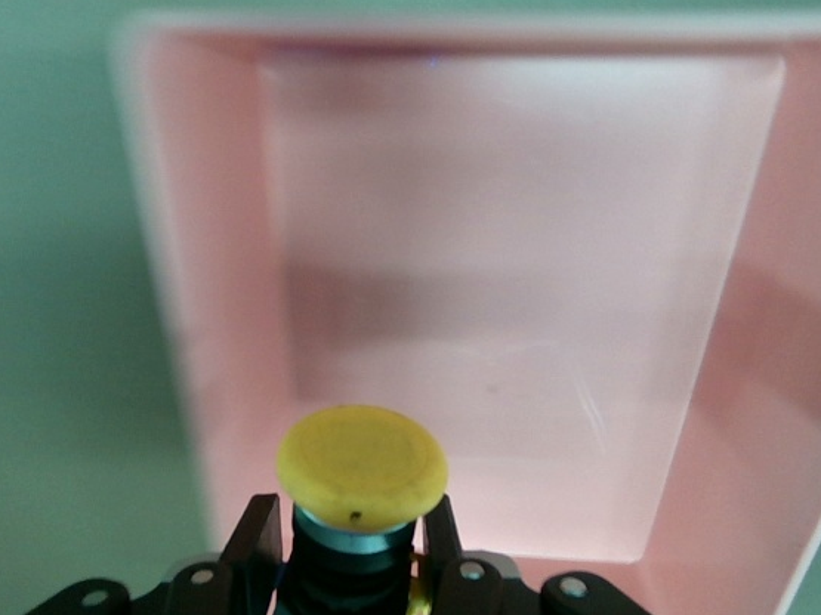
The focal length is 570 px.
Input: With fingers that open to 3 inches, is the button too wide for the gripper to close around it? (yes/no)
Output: no
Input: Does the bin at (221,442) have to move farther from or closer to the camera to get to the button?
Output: closer
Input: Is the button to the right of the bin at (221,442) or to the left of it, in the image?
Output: right
